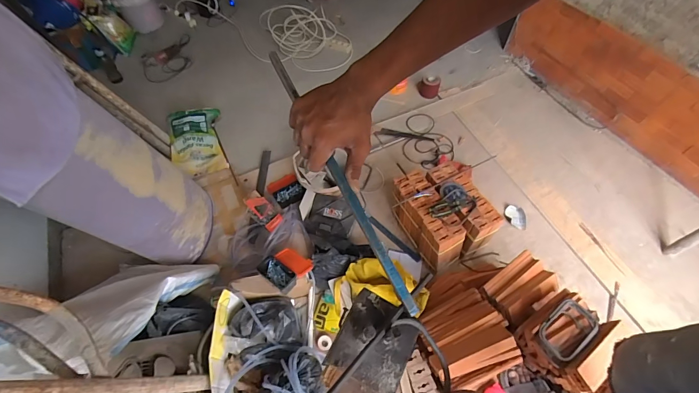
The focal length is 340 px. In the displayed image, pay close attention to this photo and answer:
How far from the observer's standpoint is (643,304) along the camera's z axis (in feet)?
4.380

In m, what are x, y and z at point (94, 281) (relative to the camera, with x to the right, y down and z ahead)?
(-1.100, 0.365, 1.475)

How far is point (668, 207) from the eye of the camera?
1.620 metres

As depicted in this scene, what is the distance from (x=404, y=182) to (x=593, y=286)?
2.871 ft

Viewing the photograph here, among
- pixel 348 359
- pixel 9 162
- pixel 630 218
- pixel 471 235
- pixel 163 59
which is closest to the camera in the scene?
pixel 348 359

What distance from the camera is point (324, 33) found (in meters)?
2.314

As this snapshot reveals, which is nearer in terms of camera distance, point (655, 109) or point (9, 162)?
point (9, 162)

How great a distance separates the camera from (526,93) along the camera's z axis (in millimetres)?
2021

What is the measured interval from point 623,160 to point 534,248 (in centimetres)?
79.8

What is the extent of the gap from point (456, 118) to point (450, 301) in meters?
1.119

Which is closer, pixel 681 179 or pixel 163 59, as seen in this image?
pixel 681 179

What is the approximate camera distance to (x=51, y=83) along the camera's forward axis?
0.918 metres

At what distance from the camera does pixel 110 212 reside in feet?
3.516

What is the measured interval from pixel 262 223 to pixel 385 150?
2.415 ft

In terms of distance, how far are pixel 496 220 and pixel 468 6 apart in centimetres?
108.5

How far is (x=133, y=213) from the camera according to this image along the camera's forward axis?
1131mm

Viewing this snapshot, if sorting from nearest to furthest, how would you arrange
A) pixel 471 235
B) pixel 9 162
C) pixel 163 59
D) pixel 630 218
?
pixel 9 162 < pixel 471 235 < pixel 630 218 < pixel 163 59

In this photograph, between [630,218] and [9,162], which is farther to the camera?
[630,218]

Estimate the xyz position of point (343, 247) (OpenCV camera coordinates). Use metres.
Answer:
(-0.025, 0.205, 1.371)

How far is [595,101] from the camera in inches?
71.39

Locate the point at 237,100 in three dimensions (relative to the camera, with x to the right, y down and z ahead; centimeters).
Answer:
(-60.8, -52.1, 185.7)

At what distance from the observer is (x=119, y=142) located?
111.5 centimetres

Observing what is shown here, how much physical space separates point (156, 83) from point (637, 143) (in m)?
2.725
